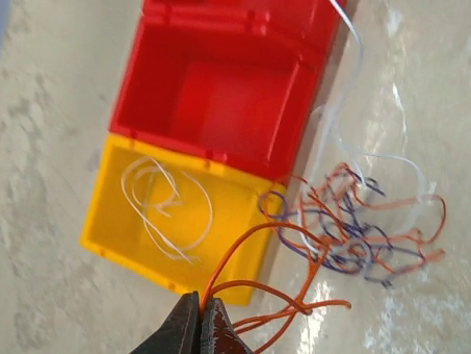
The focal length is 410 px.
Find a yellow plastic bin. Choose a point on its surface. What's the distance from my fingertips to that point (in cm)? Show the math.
Where the fingertips would meet: pixel (202, 305), depth ≈ 14.8 cm
Yellow plastic bin: pixel (115, 234), depth ≈ 44.1 cm
Forward = object depth - fingertip depth = 44.1 - 14.8 = 29.3 cm
Right of the fingertips ≈ -11.0 cm
Down from the fingertips ≈ -2.8 cm
Total distance = sqrt(forward^2 + right^2 + down^2) = sqrt(29.3^2 + (-11.0)^2 + (-2.8)^2) = 31.4 cm
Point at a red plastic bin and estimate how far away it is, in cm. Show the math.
Position in the image: (219, 92)
Edge pixels: (128, 63), (307, 116)
Size in the image = sqrt((307 - 128)^2 + (116 - 63)^2) = 187 px
Real size ≈ 18.2 cm
Depth = focal length * real size / size in the image = 410 * 18.2 / 187 = 39.9 cm
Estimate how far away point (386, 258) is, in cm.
36.0
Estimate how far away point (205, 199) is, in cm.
43.9
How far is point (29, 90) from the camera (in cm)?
58.0
